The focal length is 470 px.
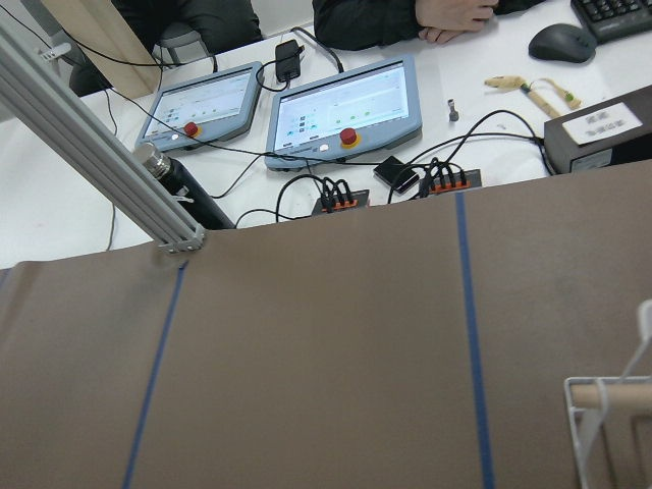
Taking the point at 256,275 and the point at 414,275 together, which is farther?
the point at 256,275

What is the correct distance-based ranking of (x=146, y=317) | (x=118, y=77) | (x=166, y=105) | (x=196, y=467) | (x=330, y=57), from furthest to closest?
(x=118, y=77)
(x=166, y=105)
(x=330, y=57)
(x=146, y=317)
(x=196, y=467)

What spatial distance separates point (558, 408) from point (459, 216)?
0.784 ft

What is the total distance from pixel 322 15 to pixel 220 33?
0.399 meters

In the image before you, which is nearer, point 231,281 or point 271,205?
point 231,281

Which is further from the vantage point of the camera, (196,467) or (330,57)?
(330,57)

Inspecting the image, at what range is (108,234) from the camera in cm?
97.8

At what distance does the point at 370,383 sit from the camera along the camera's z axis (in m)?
0.496

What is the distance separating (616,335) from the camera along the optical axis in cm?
43.7

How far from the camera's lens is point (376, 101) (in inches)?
34.02

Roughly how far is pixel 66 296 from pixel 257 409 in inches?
16.39

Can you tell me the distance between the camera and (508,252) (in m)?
0.523

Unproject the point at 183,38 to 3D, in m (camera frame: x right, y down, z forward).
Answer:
(-0.453, -0.648, 1.488)

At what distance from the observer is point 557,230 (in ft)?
1.693

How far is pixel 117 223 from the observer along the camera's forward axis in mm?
990

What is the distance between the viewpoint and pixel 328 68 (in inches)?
40.33

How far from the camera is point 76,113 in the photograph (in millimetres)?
508

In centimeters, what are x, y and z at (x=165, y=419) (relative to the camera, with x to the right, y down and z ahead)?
(-19.3, 21.0, 56.1)

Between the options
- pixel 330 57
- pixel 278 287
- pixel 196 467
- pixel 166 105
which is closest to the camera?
pixel 196 467

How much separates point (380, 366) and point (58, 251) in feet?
2.692

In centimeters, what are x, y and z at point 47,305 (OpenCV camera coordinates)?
(-45.0, 10.0, 75.6)

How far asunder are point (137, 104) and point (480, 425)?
1.172 meters

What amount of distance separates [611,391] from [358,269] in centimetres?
34.6
